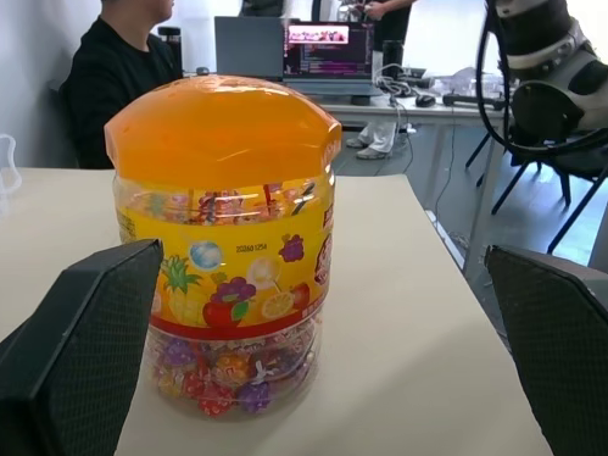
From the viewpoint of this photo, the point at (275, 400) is 30.4 cm away.
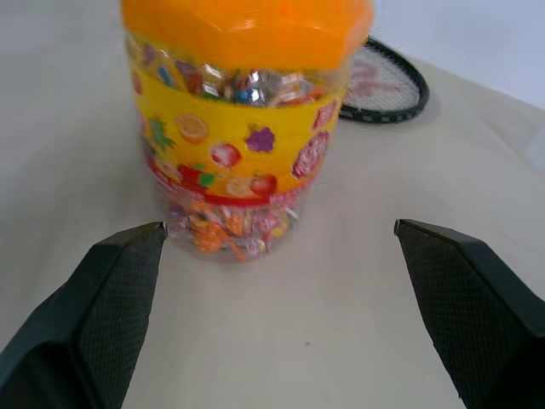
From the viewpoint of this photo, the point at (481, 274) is 6.7 cm away.
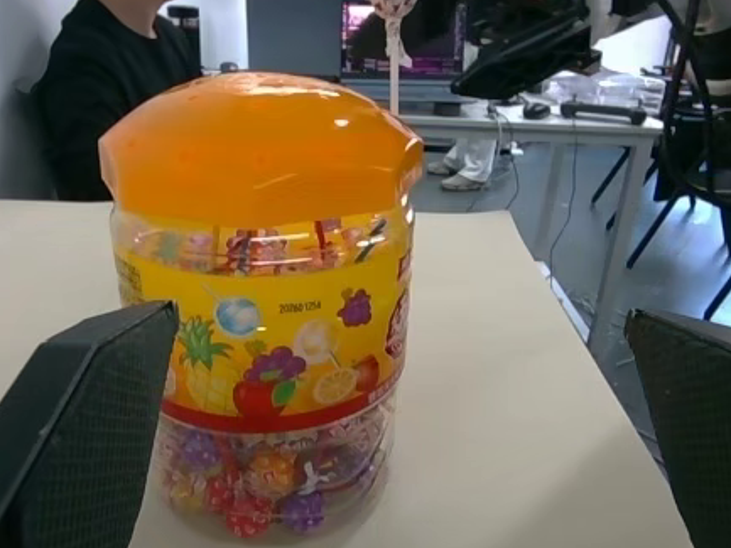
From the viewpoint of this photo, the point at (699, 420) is 8.1 cm away.
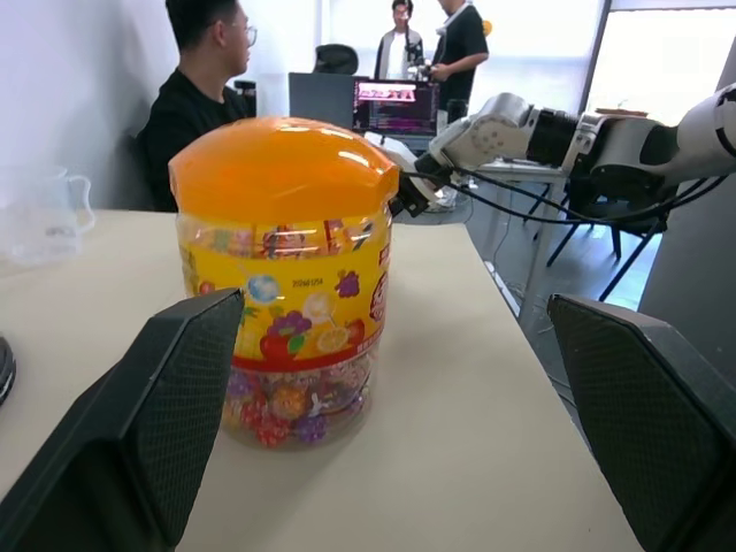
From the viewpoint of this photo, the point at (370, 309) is 26.9 cm away.
